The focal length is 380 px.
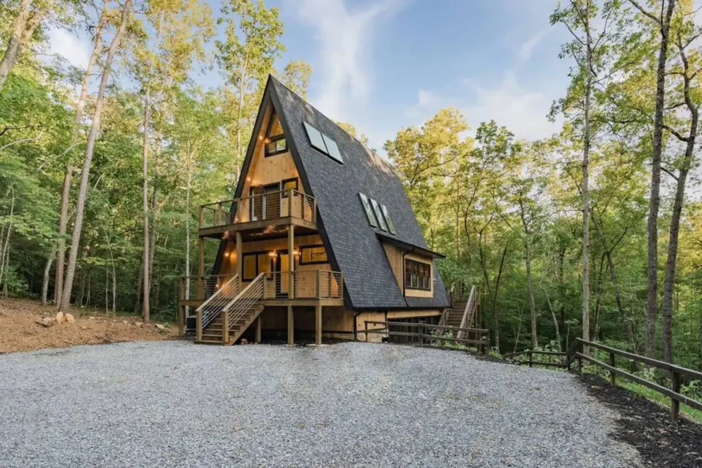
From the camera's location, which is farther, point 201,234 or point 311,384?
point 201,234

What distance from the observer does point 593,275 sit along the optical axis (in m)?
22.7

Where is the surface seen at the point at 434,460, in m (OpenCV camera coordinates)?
(0.83, 2.24, 3.76)

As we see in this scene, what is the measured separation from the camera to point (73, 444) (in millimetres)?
3996

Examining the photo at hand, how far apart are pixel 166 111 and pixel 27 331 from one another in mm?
12291

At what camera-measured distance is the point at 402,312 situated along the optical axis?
15477 mm

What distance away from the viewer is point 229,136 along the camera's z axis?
2441 cm

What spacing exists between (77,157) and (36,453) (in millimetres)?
14905

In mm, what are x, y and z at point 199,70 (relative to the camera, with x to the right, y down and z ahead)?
(-7640, -8209, 19078)

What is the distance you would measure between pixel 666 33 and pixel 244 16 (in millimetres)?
16899

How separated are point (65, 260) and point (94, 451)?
22.6 metres

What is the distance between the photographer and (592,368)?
10.4 meters

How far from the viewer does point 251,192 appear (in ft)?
49.1

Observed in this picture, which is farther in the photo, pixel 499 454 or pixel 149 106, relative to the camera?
pixel 149 106

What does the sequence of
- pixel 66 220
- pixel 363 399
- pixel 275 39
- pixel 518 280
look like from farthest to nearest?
pixel 518 280 > pixel 275 39 > pixel 66 220 > pixel 363 399

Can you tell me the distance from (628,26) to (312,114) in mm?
11226

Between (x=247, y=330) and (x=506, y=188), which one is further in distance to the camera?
(x=506, y=188)

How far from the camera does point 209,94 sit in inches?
874

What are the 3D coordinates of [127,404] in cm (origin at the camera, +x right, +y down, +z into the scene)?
(-317, 242, 538)

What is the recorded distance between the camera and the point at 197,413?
16.6 feet

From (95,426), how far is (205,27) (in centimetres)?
1906

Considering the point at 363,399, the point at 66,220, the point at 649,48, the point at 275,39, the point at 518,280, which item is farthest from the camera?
the point at 518,280

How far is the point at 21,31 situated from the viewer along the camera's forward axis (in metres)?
10.2
